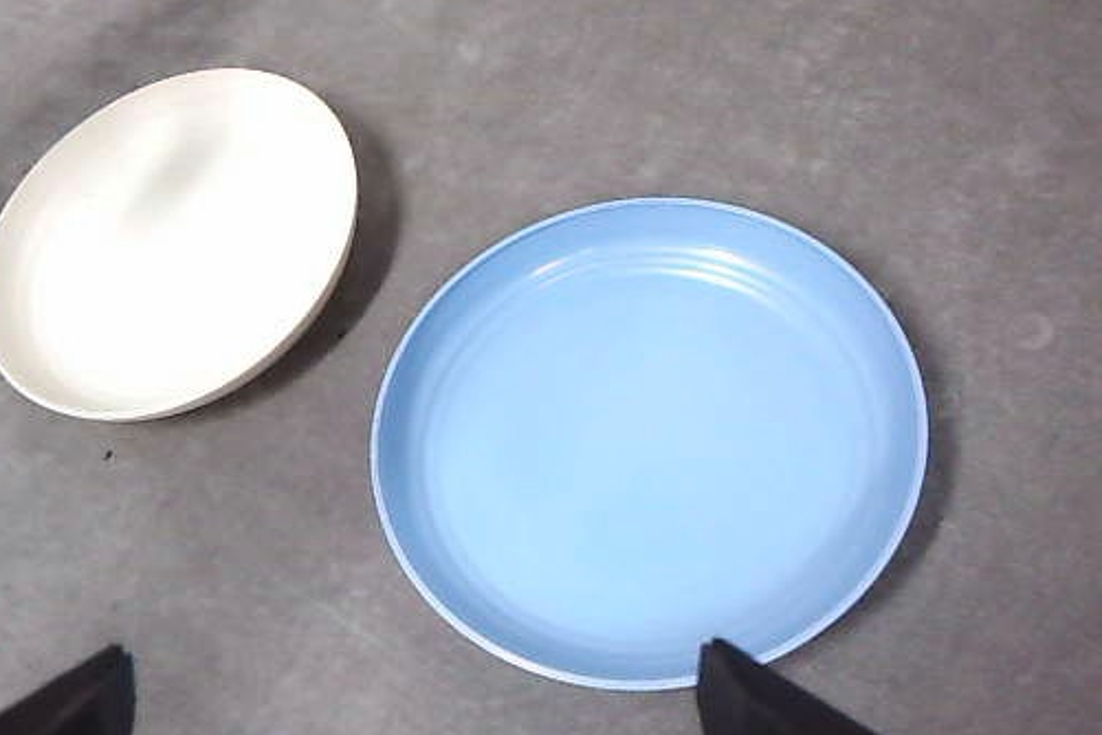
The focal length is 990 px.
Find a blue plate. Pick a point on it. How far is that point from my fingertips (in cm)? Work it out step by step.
Where the fingertips would meet: at (423, 675), depth: about 12.3 cm
Blue plate: at (654, 441), depth: about 38.3 cm
Forward = object depth - fingertip depth = 38.3 - 12.3 = 26.0 cm
Right of the fingertips: about 9.1 cm
Down from the fingertips: about -2.8 cm
Straight-line distance = sqrt(forward^2 + right^2 + down^2) = sqrt(26.0^2 + 9.1^2 + (-2.8)^2) = 27.7 cm
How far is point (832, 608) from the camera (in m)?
0.324
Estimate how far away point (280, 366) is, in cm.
45.5
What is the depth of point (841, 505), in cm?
35.0
